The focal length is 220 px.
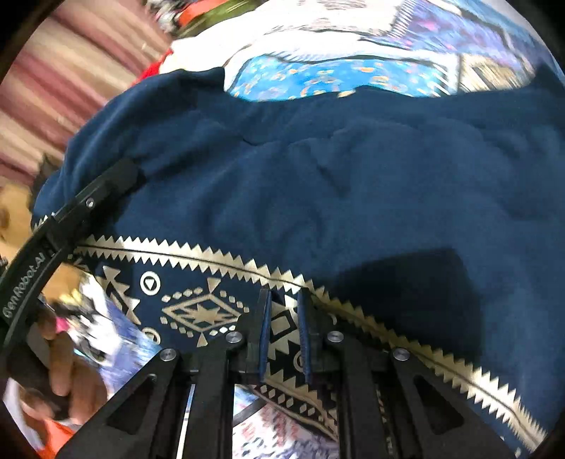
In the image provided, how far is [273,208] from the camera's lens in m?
0.143

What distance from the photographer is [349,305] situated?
114mm

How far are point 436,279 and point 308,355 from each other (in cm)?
8.3

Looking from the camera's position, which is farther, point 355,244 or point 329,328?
point 355,244

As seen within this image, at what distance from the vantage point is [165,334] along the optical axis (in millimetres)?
115

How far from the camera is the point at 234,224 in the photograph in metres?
0.140

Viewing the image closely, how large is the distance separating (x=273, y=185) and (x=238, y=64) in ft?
0.885

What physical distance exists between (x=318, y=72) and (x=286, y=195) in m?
0.169

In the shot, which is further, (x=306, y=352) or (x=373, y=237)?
(x=373, y=237)

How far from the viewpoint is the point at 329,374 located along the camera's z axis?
63 millimetres

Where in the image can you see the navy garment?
(317,169)

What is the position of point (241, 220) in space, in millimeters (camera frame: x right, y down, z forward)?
(-28, -12, 141)

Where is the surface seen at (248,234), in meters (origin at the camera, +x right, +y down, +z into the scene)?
(-0.023, -0.003, 0.138)

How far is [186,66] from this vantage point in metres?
0.315

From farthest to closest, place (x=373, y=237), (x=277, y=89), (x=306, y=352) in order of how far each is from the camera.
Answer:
(x=277, y=89) > (x=373, y=237) > (x=306, y=352)

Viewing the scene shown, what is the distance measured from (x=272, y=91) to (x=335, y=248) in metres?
0.212

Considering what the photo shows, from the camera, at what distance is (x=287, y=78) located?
21.4 cm

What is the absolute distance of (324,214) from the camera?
0.134 metres
